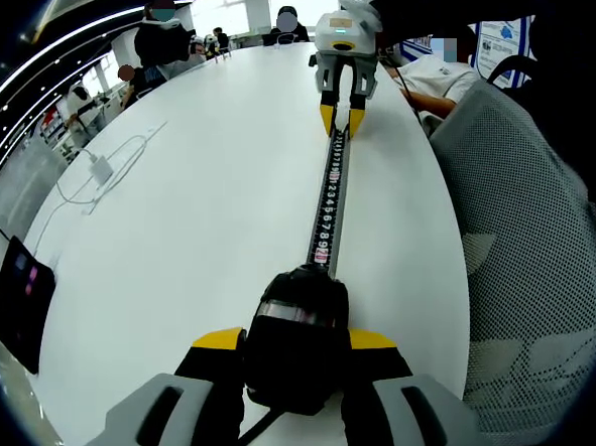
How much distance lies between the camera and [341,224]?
0.692 feet

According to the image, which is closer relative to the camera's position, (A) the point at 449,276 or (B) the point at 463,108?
(A) the point at 449,276

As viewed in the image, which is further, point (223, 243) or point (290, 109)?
point (290, 109)

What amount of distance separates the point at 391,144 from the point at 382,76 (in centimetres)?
48.5

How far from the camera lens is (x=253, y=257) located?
0.20 metres

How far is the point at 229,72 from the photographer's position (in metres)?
0.69

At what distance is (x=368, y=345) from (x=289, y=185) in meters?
0.20

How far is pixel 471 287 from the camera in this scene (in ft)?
0.57

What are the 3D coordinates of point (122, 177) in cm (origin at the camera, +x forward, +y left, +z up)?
(31.4, 35.2, 9.6)

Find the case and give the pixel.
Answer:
[299,328]

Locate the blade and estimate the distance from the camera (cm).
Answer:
(327, 203), 22.5 cm

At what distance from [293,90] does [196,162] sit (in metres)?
0.32

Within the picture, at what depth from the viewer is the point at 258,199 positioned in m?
0.24

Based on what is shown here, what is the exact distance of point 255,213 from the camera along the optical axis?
0.748ft

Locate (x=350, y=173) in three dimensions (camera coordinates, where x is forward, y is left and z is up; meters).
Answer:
(0.257, -0.065, 0.062)

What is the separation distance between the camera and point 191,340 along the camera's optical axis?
150 millimetres

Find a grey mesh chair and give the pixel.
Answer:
(527, 239)

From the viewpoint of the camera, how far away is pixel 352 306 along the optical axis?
16.4 cm

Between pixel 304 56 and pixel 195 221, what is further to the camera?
pixel 304 56

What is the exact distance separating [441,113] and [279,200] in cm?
85.7
